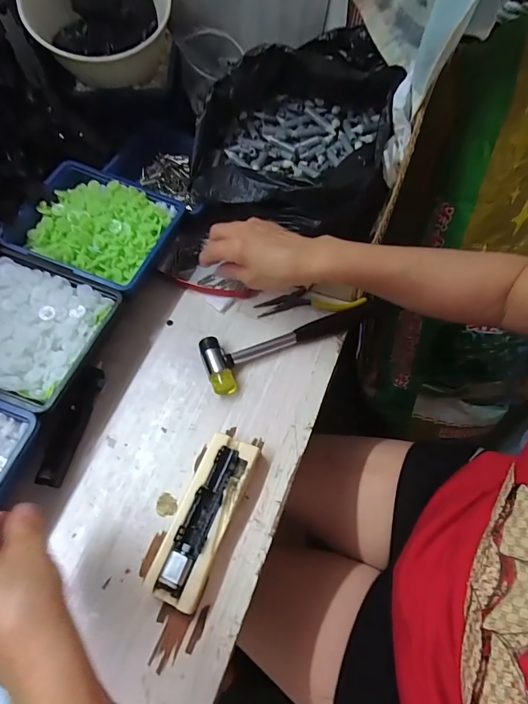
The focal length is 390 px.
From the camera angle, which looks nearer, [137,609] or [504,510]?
[504,510]

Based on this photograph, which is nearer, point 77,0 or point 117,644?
point 117,644

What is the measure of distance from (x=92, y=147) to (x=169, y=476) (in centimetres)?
42.1

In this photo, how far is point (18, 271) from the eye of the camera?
40.8 centimetres

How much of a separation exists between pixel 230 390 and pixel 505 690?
291 millimetres

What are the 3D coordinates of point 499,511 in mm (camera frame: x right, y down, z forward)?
(163, 111, 268)

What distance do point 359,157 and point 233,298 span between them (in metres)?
0.212

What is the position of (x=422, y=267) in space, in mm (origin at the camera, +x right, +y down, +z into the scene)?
(145, -77, 351)

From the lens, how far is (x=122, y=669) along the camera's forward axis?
299mm

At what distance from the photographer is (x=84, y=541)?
0.343 metres

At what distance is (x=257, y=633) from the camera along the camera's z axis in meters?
0.450

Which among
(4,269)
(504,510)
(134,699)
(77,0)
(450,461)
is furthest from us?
(450,461)

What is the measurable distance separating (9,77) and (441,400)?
92.1 centimetres

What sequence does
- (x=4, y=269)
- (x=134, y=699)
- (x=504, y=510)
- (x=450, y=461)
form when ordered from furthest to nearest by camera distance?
(x=450, y=461)
(x=4, y=269)
(x=134, y=699)
(x=504, y=510)

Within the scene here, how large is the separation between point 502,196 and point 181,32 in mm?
462

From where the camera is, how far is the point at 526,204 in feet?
1.619

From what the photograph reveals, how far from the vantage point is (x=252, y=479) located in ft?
1.198

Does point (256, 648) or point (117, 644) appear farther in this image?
point (256, 648)

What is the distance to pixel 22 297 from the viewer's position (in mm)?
396

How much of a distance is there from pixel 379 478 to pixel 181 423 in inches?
9.91

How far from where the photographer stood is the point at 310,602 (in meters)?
0.465

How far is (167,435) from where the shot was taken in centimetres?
38.8

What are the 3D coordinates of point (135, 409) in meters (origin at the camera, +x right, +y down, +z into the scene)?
(-0.134, 0.060, 0.402)
